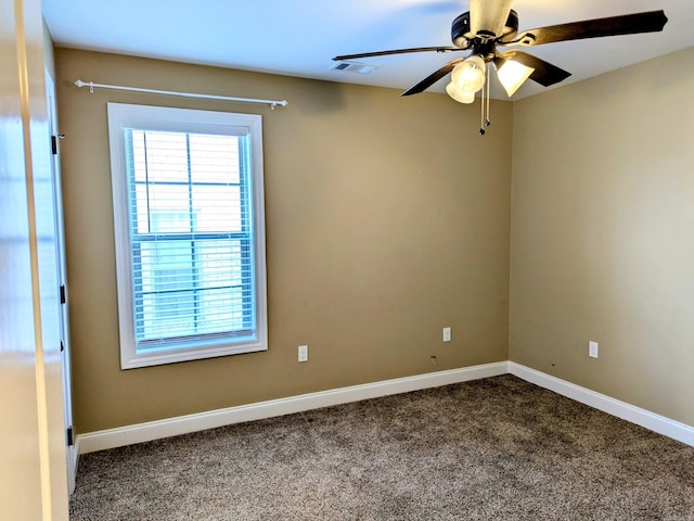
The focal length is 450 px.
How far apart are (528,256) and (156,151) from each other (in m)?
3.04

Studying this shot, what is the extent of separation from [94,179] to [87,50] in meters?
0.75

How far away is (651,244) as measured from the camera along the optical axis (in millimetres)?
3014

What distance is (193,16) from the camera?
2.26 meters

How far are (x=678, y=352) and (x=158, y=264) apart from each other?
3.38 metres

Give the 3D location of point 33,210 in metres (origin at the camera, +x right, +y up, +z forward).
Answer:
(-0.48, 0.08, 0.69)

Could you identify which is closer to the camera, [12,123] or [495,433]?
[12,123]

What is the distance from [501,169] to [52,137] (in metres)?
3.32

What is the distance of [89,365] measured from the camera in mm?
2812

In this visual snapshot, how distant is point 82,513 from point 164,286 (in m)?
1.31

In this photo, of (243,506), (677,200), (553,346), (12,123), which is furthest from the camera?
(553,346)

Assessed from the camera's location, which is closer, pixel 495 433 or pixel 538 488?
pixel 538 488

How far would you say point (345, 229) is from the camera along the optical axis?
11.3ft

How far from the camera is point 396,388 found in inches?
146

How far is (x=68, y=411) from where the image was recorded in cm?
253

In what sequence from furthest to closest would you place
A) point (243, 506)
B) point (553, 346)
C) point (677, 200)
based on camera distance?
point (553, 346)
point (677, 200)
point (243, 506)

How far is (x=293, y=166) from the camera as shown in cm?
325

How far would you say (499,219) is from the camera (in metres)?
4.03

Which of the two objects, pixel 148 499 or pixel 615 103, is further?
pixel 615 103

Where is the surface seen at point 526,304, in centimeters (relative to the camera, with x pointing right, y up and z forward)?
(157, -38, 398)

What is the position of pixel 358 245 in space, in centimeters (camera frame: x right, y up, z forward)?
(9, 11, 349)

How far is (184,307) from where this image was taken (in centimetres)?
302

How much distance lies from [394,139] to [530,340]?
6.87ft
